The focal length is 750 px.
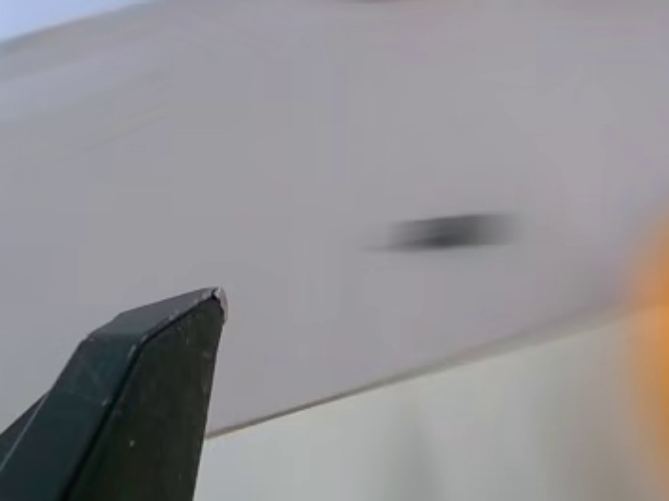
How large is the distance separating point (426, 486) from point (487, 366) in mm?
47

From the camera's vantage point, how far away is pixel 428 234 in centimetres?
29.5

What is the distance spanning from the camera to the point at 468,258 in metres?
0.279

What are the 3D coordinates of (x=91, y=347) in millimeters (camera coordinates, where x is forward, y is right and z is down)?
(79, -25, 10)

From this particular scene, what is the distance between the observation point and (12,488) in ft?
0.208

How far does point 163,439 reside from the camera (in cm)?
8.0

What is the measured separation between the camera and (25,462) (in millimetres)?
66

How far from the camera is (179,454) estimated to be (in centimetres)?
8.4

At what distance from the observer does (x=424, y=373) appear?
0.803ft

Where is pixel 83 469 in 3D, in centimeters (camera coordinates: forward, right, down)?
(6.4, -2.1, 1.9)

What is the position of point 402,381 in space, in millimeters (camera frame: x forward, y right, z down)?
(246, 23, 43)

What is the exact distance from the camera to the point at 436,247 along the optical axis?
28.8cm

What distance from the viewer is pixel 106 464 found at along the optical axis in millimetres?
67
